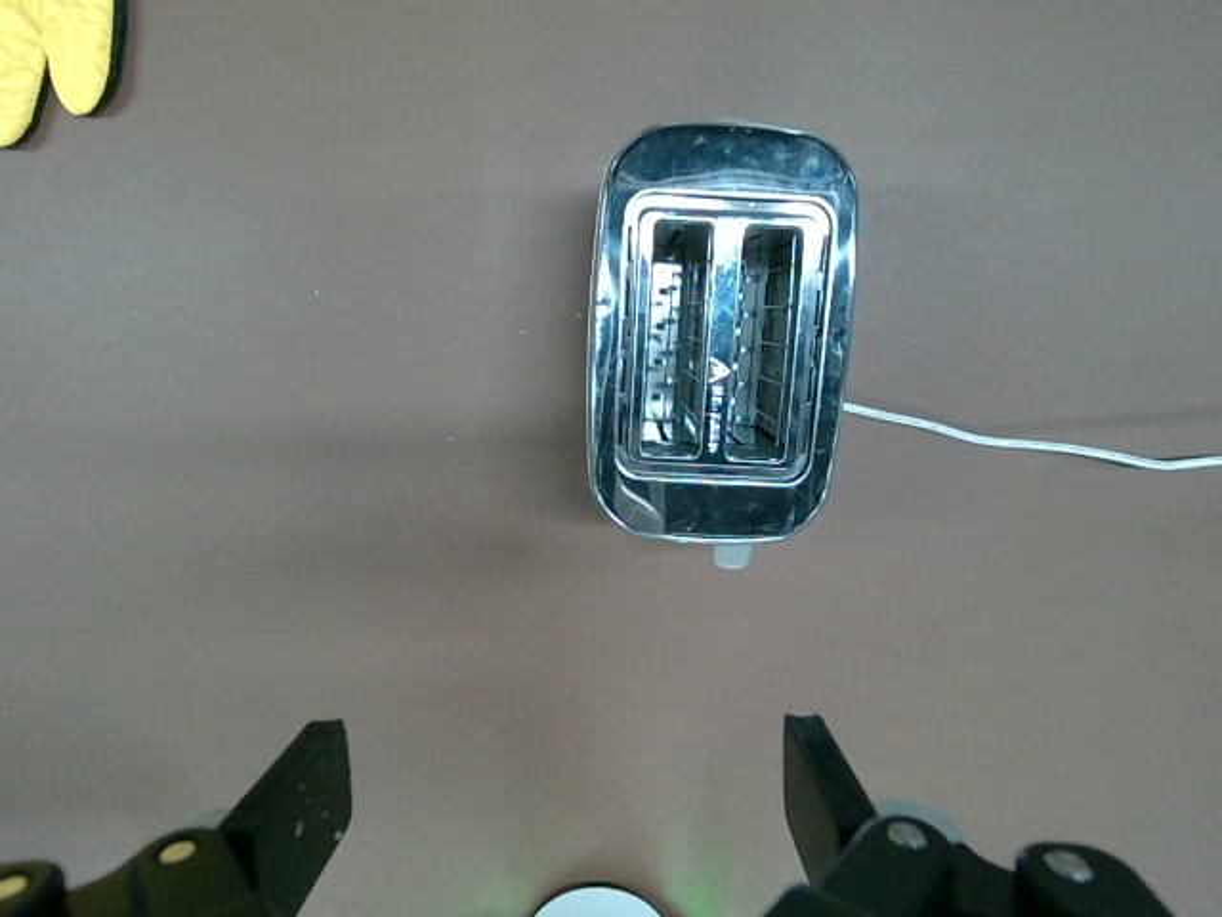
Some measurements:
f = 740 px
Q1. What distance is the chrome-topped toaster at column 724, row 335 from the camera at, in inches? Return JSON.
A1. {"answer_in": 17.3}

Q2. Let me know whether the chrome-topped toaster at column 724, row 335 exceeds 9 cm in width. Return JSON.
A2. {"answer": true}

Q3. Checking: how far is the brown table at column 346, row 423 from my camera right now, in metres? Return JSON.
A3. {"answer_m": 0.625}

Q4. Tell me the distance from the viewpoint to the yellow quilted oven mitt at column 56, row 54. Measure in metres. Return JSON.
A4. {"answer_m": 0.556}

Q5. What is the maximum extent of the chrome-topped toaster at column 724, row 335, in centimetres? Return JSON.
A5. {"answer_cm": 24.5}

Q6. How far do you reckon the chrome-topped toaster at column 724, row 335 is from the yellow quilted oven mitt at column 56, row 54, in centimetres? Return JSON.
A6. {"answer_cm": 55.4}

